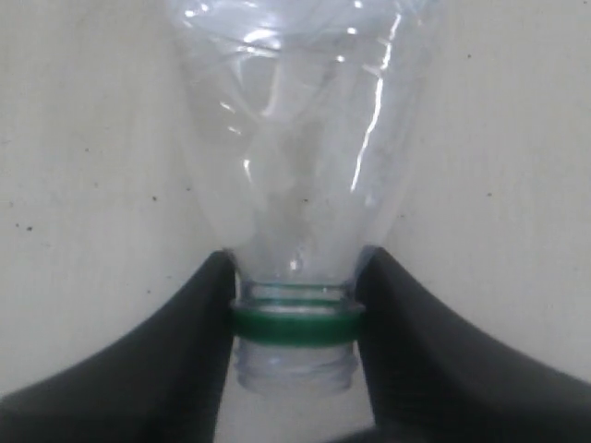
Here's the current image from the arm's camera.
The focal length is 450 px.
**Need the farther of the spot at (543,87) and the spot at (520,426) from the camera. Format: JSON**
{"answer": "spot at (543,87)"}

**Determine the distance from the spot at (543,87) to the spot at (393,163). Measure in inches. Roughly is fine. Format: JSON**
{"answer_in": 2}

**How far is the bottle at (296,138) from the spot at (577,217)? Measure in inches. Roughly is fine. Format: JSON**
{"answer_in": 4}

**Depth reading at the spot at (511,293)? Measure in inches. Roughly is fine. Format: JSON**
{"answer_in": 5}

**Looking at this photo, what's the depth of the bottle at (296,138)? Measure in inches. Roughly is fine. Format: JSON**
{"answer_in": 6}

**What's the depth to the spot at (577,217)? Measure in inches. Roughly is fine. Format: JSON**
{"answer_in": 6}

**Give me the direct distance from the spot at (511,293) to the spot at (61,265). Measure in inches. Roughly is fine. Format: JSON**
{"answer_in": 5}

